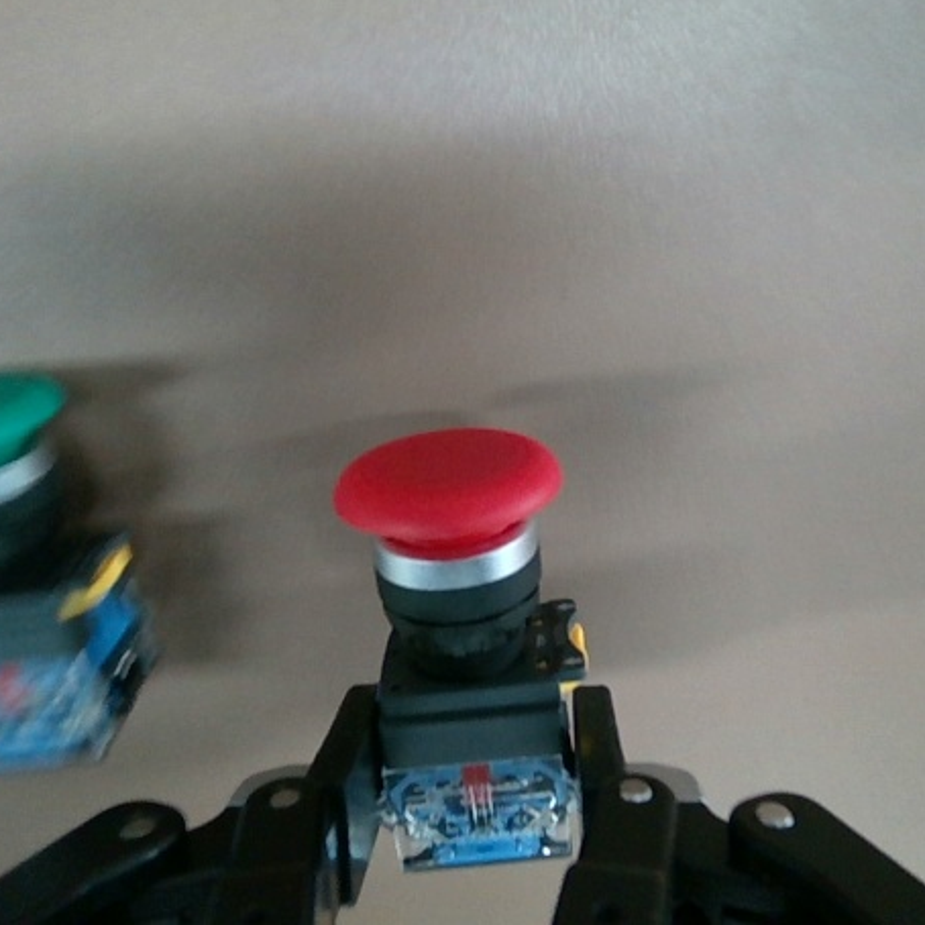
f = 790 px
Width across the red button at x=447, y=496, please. Around 3.8 cm
